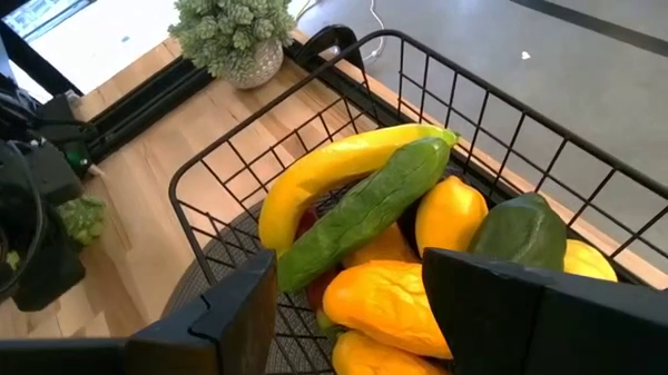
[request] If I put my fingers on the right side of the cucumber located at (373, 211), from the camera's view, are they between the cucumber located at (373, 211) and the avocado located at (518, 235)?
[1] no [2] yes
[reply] 2
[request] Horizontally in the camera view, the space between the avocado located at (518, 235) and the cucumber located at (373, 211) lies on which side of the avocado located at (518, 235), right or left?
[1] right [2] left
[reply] 2
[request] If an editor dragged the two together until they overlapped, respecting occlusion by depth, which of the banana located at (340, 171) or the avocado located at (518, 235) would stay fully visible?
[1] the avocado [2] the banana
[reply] 1
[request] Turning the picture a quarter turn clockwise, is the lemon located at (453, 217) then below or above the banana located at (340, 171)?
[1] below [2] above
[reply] 1
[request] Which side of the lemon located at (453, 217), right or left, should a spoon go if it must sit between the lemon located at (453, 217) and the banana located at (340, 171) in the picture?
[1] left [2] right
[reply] 1
